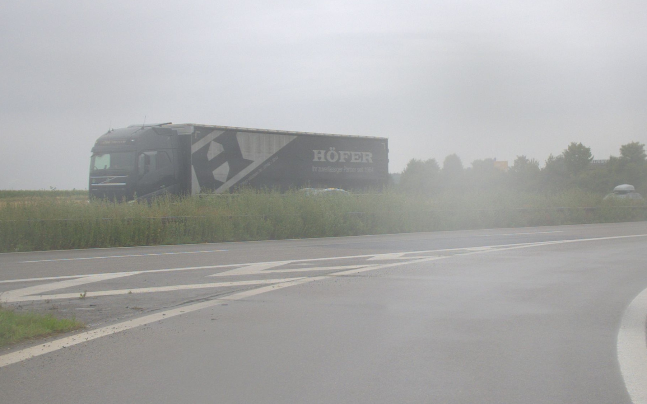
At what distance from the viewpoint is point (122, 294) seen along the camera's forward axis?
16503 millimetres

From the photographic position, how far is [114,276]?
1955cm

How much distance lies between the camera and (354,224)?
39.6 meters

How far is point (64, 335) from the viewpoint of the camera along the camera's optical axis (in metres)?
11.7

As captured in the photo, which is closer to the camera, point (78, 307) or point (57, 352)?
point (57, 352)

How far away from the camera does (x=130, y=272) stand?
2046 centimetres

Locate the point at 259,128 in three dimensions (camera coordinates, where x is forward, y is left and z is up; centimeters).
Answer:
(4867, 255, 290)

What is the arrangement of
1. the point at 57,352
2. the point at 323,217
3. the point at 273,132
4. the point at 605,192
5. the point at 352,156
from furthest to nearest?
the point at 605,192 > the point at 352,156 > the point at 273,132 > the point at 323,217 > the point at 57,352

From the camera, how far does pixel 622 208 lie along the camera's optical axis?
2265 inches

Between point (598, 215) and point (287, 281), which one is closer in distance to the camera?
point (287, 281)

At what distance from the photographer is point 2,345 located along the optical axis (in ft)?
36.0

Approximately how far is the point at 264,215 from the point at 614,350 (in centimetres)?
2557

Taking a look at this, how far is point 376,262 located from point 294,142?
26464mm

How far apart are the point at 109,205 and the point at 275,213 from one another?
21.3 feet

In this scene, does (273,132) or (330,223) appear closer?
(330,223)

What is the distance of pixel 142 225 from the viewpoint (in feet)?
106

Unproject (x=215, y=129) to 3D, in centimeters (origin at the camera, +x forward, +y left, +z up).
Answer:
(4701, 413, 276)

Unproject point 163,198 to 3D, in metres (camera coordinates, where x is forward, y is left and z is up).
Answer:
(36.35, 4.71, 0.12)

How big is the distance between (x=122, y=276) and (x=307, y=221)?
1849 cm

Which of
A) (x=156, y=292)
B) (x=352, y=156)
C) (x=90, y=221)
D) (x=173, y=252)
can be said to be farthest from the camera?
(x=352, y=156)

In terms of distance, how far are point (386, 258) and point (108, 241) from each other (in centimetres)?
907

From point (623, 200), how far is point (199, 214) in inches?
1189

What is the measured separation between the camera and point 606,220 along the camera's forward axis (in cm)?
5564
